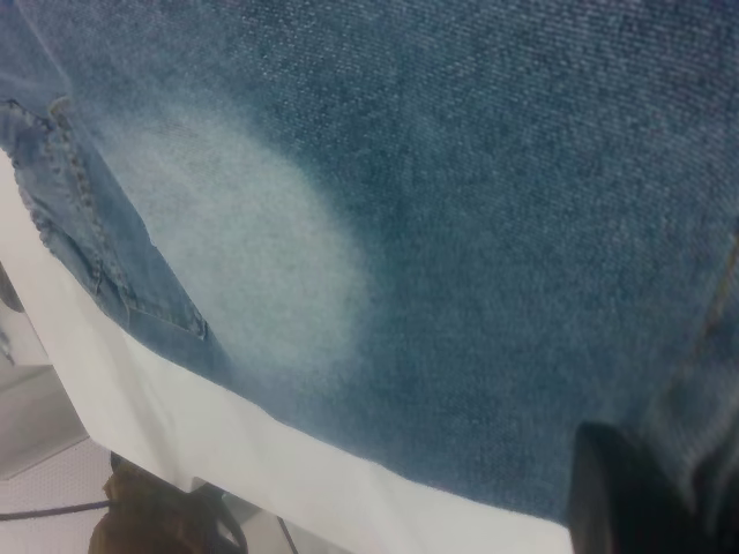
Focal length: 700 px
Give me the depth of point column 527, row 356. (in centimeters) A rough figure will do.

16

Give me the depth of point column 37, row 471. (in centimeters) A rough figure will do.

247

Give me the depth of point column 405, row 458. (in centimeters) A rough figure will do.

21

Give me the depth of point column 308, row 494. (in centimeters) A rough figure will do.

34

Give me the depth of point column 633, row 346. (in centimeters) A rough figure will do.

14

Give me the depth of point column 552, row 215. (in centimeters) A rough figure will do.

14

Roughly how far is point column 37, row 471 from point column 308, row 494 in the actual scene (centimeters)? A rough figure will do.

247

Estimate how far from the lens point column 687, row 31 is. (in centimeters) A rough figure will do.

11

